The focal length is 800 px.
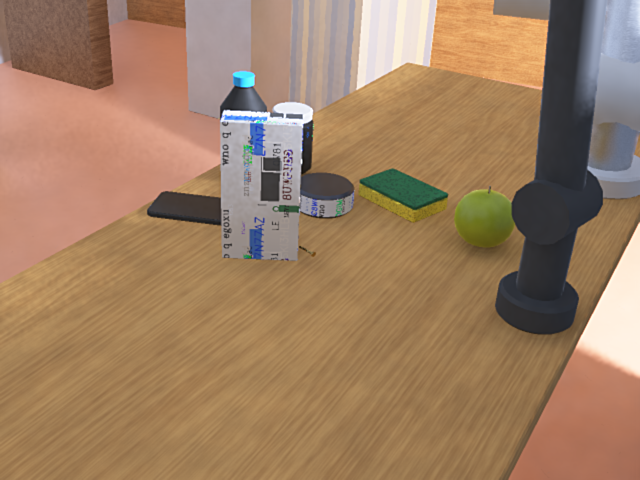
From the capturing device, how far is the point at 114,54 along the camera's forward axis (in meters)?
3.863

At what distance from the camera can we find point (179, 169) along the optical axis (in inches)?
107.49

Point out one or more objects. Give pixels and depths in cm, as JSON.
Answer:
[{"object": "phone", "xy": [186, 208], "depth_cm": 109.0}, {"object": "can", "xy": [326, 195], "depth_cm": 108.5}]

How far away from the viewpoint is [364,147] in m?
1.333

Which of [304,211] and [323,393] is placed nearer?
[323,393]

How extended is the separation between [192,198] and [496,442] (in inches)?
22.46

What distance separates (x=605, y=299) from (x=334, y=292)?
1.413 meters

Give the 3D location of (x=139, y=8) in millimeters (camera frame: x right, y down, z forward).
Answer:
(-998, -1280, 4404)

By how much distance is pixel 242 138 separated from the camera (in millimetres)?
917

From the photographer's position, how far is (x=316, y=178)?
1.132 meters

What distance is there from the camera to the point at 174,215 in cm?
107.2

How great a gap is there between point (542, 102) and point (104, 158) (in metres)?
2.211

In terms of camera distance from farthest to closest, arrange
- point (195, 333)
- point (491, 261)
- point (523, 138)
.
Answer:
point (523, 138) > point (491, 261) > point (195, 333)

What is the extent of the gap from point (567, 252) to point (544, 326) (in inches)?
3.37

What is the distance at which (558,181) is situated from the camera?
2.668 feet

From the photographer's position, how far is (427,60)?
9.093 ft

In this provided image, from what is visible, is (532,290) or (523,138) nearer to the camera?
(532,290)

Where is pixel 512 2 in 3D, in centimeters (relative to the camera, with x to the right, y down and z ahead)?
(31.7, -39.1, 131.2)
